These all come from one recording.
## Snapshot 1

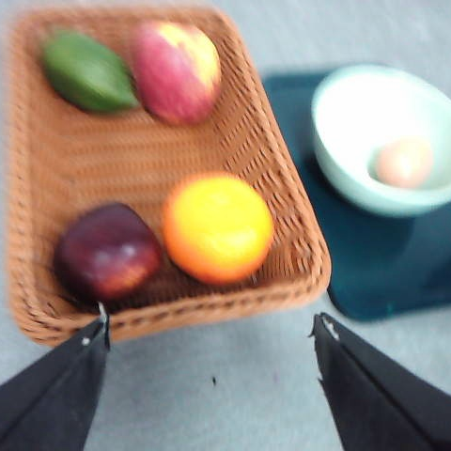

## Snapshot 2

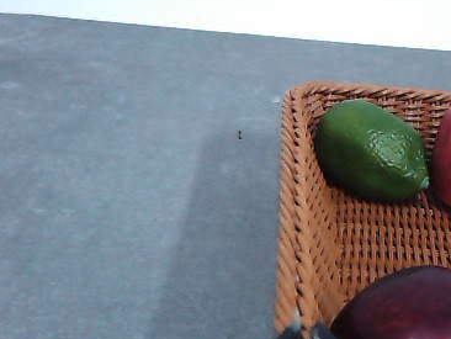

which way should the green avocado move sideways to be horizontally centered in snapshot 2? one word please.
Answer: left
